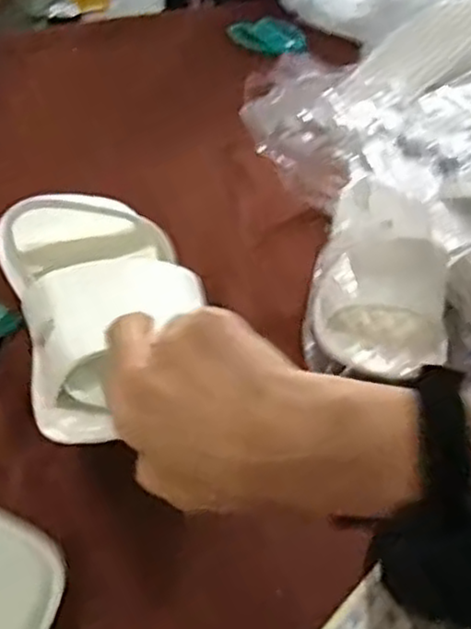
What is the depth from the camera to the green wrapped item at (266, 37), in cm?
89.9
